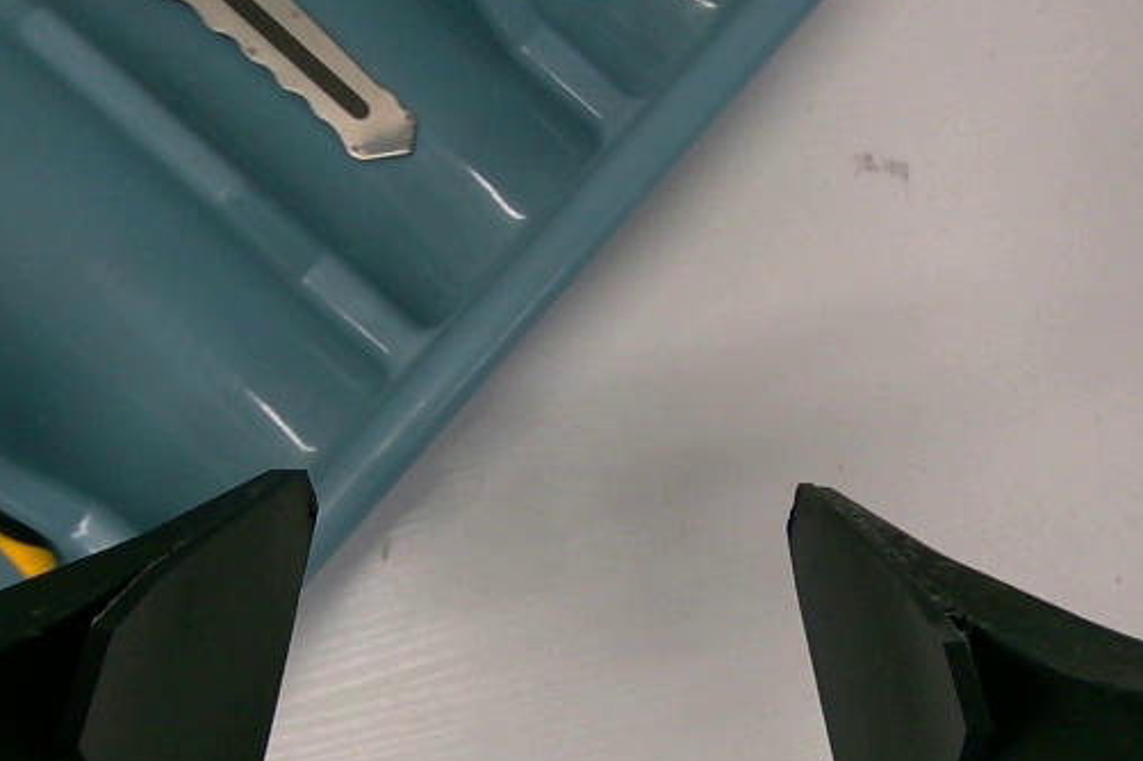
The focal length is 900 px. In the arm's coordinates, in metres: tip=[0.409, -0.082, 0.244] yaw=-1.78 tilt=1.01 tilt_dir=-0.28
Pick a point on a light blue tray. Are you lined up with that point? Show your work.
Light blue tray: at (137, 295)
Going straight down, the gripper lands at: (508, 508)
Offset right in the picture ~ -0.149 m
Offset up in the picture ~ 0.082 m
Picture right, in the arm's axes = (cos(yaw), sin(yaw)) = (cos(-1.78), sin(-1.78)) = (-0.208, -0.978)
Picture up, in the arm's axes = (-sin(yaw), cos(yaw)) = (0.978, -0.208)
Move = offset right * picture right + offset up * picture up = -0.149 * (-0.208, -0.978) + 0.082 * (0.978, -0.208) = (0.111, 0.129) m
Target = tip + move = (0.409, -0.082) + (0.111, 0.129) = (0.520, 0.047) m
Length of the move = sqrt(0.111**2 + 0.129**2) = 0.170 m
Lined up (within 0.02 m)? 0.170 >= 0.02, so no
